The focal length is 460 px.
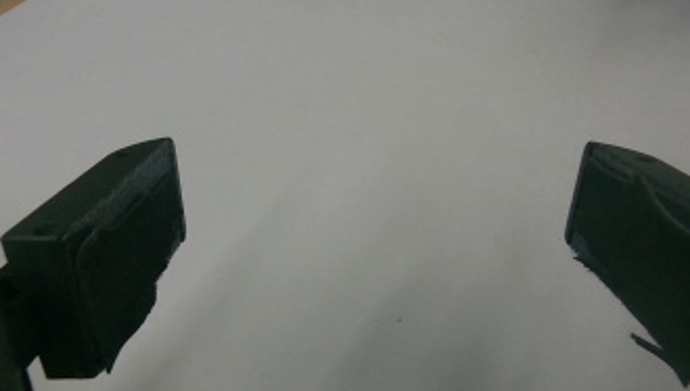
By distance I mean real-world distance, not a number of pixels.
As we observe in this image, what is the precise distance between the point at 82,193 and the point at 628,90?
18.9 centimetres

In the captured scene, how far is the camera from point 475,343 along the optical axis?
0.126 meters

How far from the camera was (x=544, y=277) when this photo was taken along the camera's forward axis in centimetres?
13.5

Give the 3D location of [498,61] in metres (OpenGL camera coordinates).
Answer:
(0.068, 0.060, -0.200)

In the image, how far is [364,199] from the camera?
6.47 inches

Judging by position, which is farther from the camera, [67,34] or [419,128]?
[67,34]

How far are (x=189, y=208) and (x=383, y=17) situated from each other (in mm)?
143

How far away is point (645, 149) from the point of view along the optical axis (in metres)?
0.157

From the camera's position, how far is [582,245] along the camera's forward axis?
9.4cm

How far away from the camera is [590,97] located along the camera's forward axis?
0.177m

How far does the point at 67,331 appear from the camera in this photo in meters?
0.065

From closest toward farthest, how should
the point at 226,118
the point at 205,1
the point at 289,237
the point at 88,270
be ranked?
1. the point at 88,270
2. the point at 289,237
3. the point at 226,118
4. the point at 205,1

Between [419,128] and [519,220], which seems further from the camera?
[419,128]

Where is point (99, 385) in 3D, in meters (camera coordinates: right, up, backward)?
(-0.074, -0.057, -0.137)

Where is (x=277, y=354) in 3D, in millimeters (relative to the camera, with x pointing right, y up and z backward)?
(-20, -46, -134)

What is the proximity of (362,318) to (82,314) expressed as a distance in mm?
85

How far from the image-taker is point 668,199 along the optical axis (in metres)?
0.073

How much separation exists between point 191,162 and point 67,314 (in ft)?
0.442

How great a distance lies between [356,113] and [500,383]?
0.118 metres

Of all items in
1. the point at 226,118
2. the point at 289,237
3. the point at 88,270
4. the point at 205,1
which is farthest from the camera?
the point at 205,1

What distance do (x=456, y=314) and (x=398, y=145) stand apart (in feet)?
0.236

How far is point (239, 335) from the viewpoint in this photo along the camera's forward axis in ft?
0.460

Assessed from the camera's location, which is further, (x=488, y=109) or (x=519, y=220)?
(x=488, y=109)
